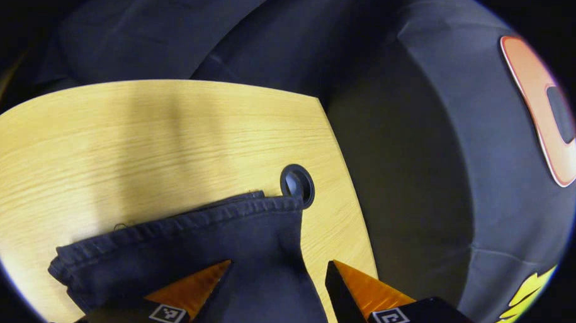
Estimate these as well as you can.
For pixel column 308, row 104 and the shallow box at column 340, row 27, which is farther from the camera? Not visible
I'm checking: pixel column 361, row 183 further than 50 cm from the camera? No
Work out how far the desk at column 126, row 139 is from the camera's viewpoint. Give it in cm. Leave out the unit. 11.4
